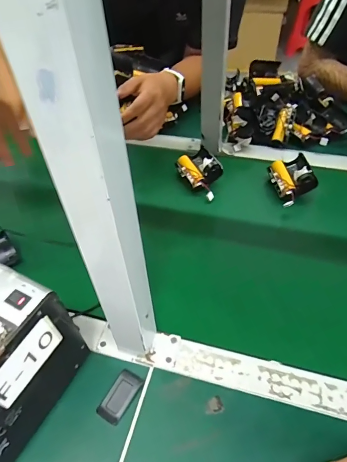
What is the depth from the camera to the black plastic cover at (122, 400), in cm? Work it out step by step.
Opposite edges: (135, 374), (104, 419)
True size across the line of sight ≈ 6.2 cm
Apparent size = sqrt((135 - 104)^2 + (419 - 374)^2) = 55 px
Focal length ≈ 340 px
Depth = focal length * true size / apparent size = 340 * 6.2 / 55 = 38.3 cm
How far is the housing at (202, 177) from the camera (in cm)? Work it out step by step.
Opposite edges: (176, 160), (214, 198)
True size across the line of sight ≈ 9.6 cm
Apparent size = sqrt((214 - 176)^2 + (198 - 160)^2) = 54 px
Depth = focal length * true size / apparent size = 340 * 9.6 / 54 = 60.4 cm
